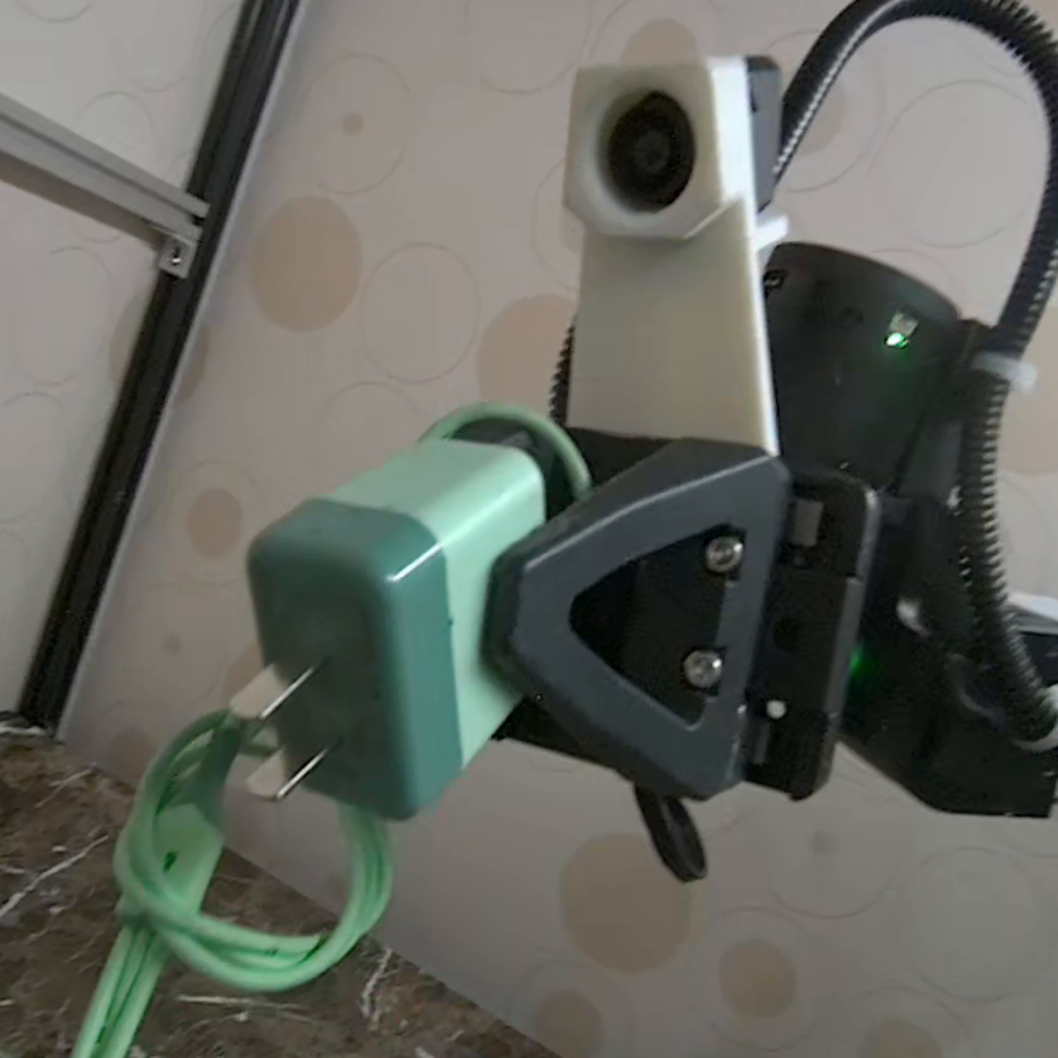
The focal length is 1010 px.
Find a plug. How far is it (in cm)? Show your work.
Location: (384, 697)
Edge pixels: (251, 604), (483, 636)
Size in the image = √((483 − 251)² + (636 − 604)²) = 234 px
Physical size ≈ 3.4 cm
Depth = focal length × physical size / size in the image = 1010 × 3.4 / 234 = 14.7 cm
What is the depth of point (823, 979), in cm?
75.6
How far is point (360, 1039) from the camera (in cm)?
66.1
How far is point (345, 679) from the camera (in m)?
0.141
